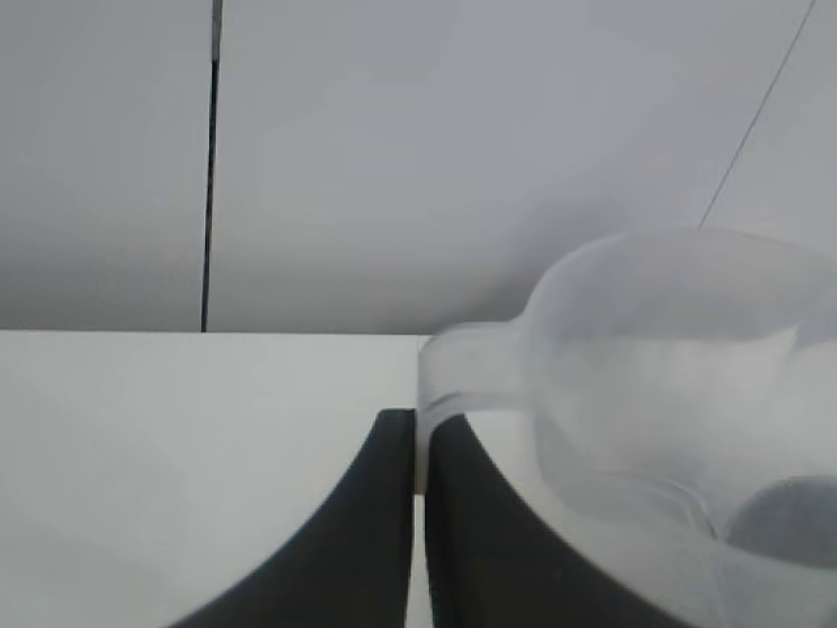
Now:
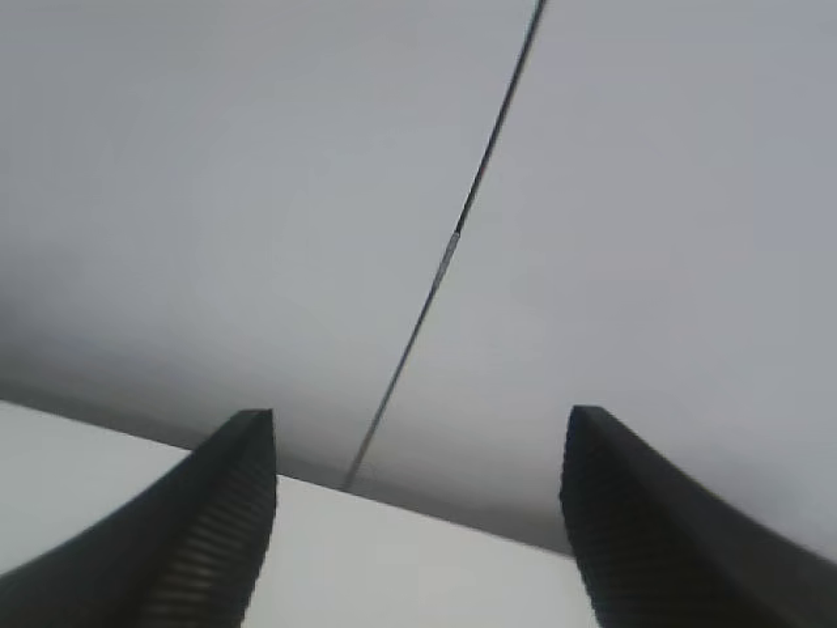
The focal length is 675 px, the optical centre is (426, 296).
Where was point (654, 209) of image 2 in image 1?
out of view
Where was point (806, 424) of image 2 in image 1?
[599, 167]
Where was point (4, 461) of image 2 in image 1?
out of view
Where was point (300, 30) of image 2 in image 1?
out of view
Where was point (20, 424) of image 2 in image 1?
out of view
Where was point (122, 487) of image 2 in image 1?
out of view
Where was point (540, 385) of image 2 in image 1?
[346, 172]
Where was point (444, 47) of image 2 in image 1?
out of view
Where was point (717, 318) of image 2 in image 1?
[495, 50]
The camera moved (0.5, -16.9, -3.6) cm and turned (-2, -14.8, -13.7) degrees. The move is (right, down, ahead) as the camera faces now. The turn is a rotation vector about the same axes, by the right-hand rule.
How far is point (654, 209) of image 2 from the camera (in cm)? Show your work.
Match in image 1: out of view, so can't triangulate
Estimated depth: about 40.7 cm
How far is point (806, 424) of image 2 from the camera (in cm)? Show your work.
Match in image 1: (599, 167)
Lens distortion: small
Corrected for the turn = (599, 167) rotated by (2, 14.8, 13.7) degrees = (837, 199)
Disparity in y = 199 - 424 = -225 px
Pixels from centre = 199 - 296 = -97 px
Depth = (focal length * move down - pixels from centre * move ahead) / disparity = (675 * (-16.9) - (-97) * (-3.6)) / (-225) = (-11407.5 - 349.2) / (-225) = -11756.7 / (-225) = 52.3 cm
